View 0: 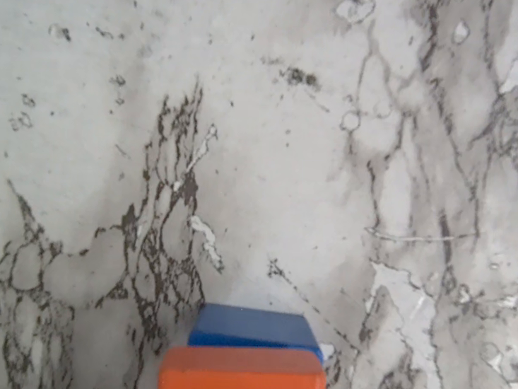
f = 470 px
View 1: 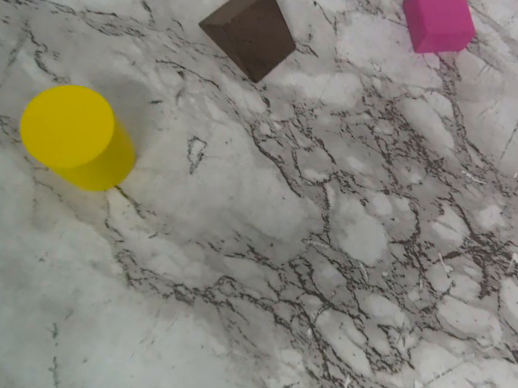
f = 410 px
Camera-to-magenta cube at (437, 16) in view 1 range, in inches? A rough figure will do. About 8 inches
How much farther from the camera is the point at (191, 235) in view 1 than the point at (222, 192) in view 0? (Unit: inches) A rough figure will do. 2 inches
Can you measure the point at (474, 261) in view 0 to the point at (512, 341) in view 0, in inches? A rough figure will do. About 1 inch
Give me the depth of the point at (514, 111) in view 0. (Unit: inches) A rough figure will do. About 5 inches
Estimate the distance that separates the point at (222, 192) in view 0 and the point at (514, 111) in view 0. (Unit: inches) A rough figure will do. About 3 inches
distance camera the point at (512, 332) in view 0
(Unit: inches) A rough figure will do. About 5 inches
